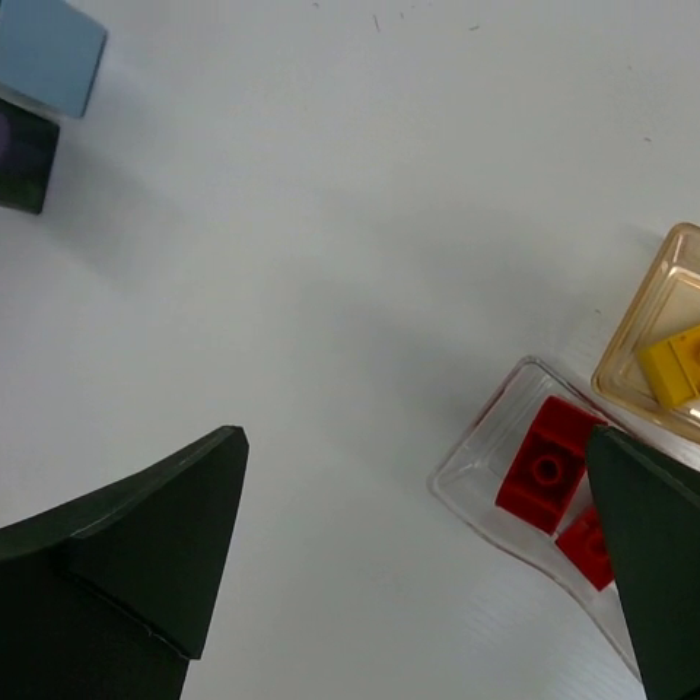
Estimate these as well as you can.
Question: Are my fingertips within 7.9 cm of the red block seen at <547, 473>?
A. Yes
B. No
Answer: B

